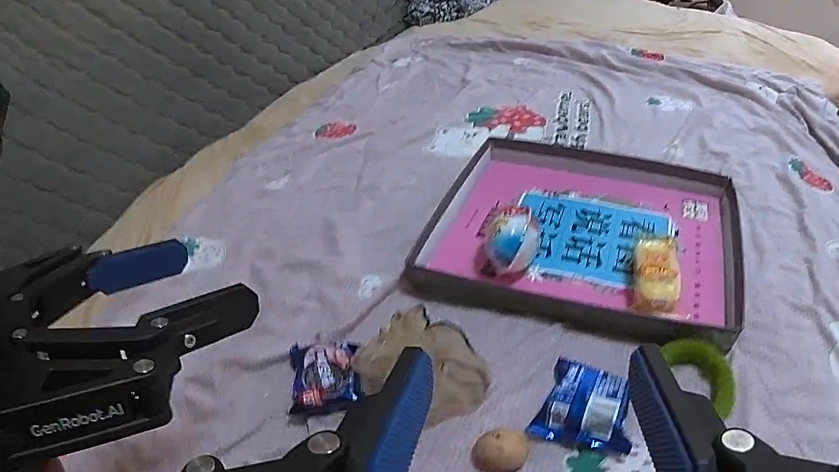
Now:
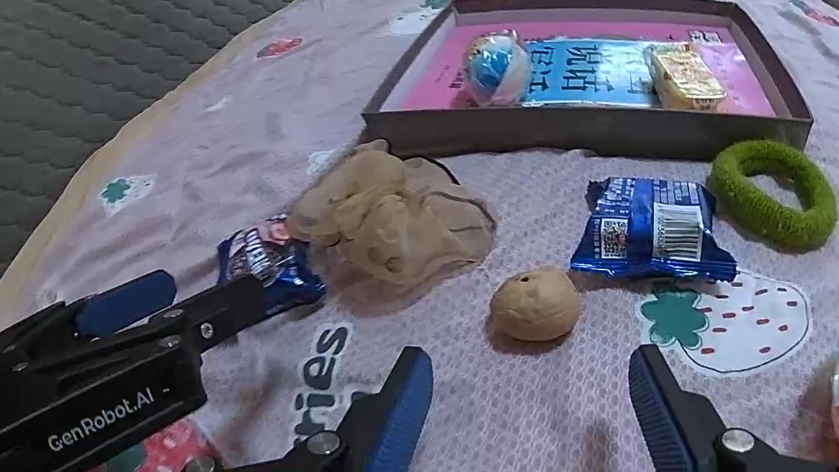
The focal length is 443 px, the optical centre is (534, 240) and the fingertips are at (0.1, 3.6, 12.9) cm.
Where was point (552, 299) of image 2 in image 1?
[510, 453]
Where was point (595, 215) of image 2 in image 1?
[551, 396]
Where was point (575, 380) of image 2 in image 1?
out of view
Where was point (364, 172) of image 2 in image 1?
[405, 329]
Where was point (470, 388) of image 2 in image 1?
out of view
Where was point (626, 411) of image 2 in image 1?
out of view
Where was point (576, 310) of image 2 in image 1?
[525, 455]
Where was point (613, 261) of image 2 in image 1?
[555, 429]
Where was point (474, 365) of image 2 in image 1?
out of view
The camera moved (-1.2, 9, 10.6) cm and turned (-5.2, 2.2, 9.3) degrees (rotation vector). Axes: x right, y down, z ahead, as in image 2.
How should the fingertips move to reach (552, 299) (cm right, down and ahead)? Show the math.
Match in image 1: (510, 453)
Lens distortion: too large to triangulate
Depth by eye: about 16.3 cm
Right of the camera = (x - centre x) * depth / focal length = (552 - 534) * 16.3 / 443 = 0.7 cm
Down from the camera = (y - centre y) * depth / focal length = (299 - 240) * 16.3 / 443 = 2.2 cm
Offset = (right, down, depth) - fingertips = (0.7, 2.2, 16.3) - (0.1, 3.6, 12.9) = (0.6, -1.4, 3.4) cm
Is that point where the fingertips would close? no
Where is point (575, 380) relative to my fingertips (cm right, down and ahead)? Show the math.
Match in image 1: out of view, so can't triangulate
Depth by eye: about 15.7 cm
Right of the camera = (x - centre x) * depth / focal length = (575 - 534) * 15.7 / 443 = 1.5 cm
Down from the camera = (y - centre y) * depth / focal length = (380 - 240) * 15.7 / 443 = 5.0 cm
Offset = (right, down, depth) - fingertips = (1.5, 5.0, 15.7) - (0.1, 3.6, 12.9) = (1.4, 1.4, 2.8) cm
Is that point where the fingertips would close? no
